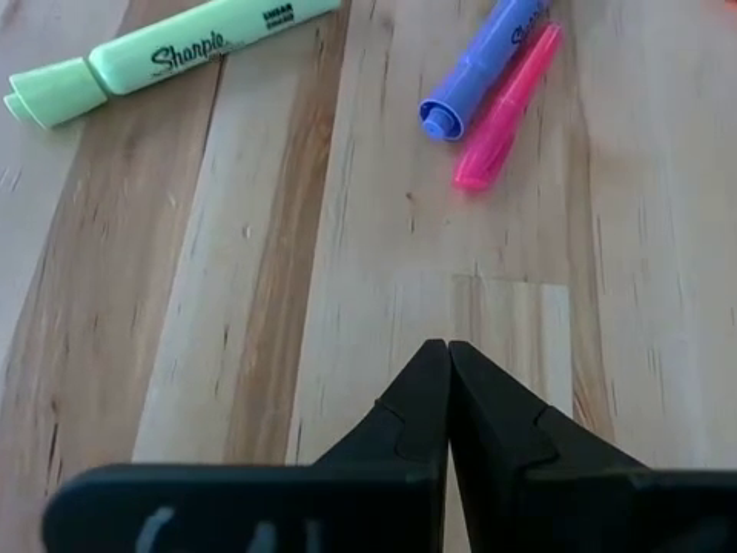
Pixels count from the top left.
The point at (521, 271) is it farther from camera than the point at (419, 384)? Return JSON.
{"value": true}
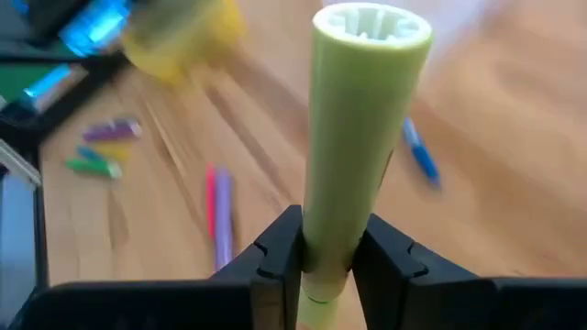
The point at (249, 16) is it farther from camera than the point at (490, 47)? Return JSON.
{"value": true}
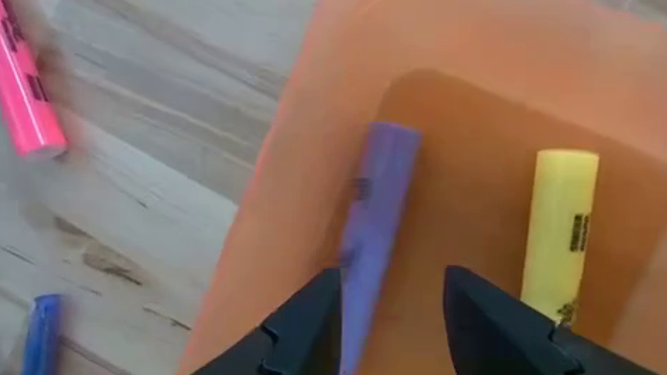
The point at (426, 65) is it farther from camera than the point at (102, 124)? Return JSON.
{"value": false}
